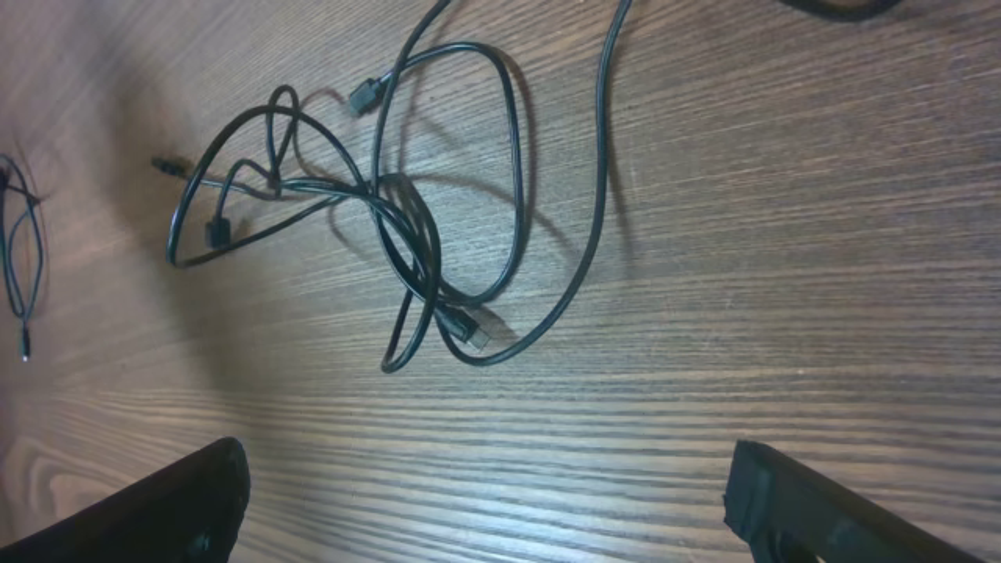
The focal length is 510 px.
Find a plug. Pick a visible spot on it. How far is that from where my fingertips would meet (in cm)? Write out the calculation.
Where the fingertips would meet: pixel (494, 466), depth ~ 9.5 cm
Plug: pixel (366, 96), depth ~ 23.7 cm
Forward = object depth - fingertip depth = 23.7 - 9.5 = 14.2 cm
Right of the fingertips ~ -6.0 cm
Down from the fingertips ~ -12.1 cm
Total distance = sqrt(forward**2 + right**2 + down**2) = sqrt(14.2**2 + (-6.0)**2 + (-12.1)**2) = 19.6 cm
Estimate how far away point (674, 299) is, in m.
0.178
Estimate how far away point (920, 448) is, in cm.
14.5
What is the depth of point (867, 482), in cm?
15.3
